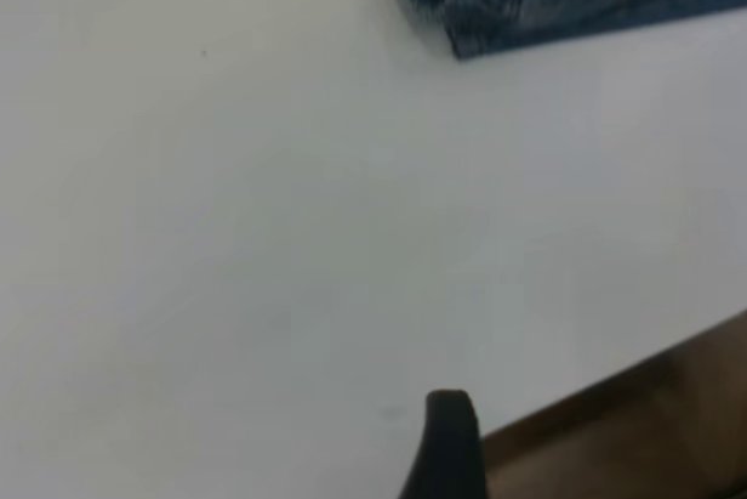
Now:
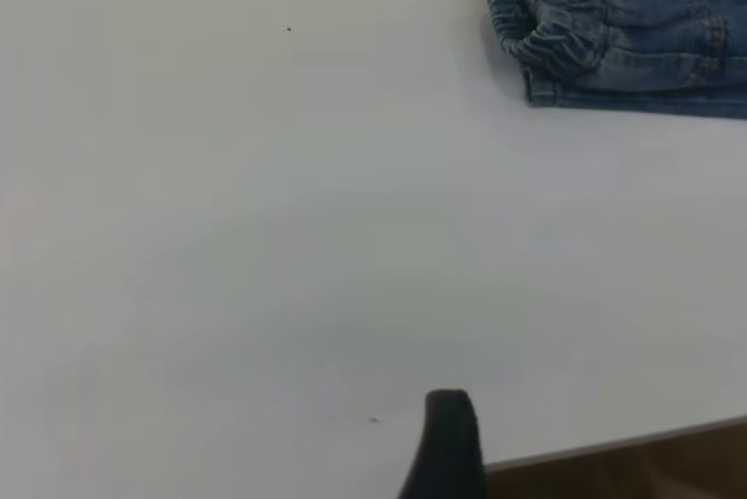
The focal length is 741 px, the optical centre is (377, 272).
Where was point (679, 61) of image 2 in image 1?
out of view
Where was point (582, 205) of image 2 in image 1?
[534, 158]
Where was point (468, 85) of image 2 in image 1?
[392, 54]
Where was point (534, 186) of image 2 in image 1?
[484, 149]
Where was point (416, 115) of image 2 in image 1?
[351, 101]
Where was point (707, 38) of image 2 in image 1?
out of view
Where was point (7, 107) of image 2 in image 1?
out of view
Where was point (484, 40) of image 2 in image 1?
out of view
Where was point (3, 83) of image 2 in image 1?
out of view
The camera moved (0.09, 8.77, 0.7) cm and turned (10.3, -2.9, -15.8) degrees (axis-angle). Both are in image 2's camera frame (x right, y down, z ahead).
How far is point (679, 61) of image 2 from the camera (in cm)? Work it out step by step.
Same point in image 1: out of view, so can't triangulate
Depth ≈ 47.7 cm
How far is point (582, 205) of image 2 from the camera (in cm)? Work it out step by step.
Same point in image 1: (534, 158)
Lens distortion: small
With the camera's turn undone = (534, 158) rotated by (-10.3, 2.9, 15.8) degrees = (579, 342)
Disparity in y = 342 - 205 = 137 px
Pixels from centre = 342 - 272 = 70 px
Depth = (focal length · move down - pixels from centre · move ahead) / disparity = (741 · 8.77 - 70 · 0.7) / 137 = (6498.57 - 49) / 137 = 6449.57 / 137 = 47.1 cm
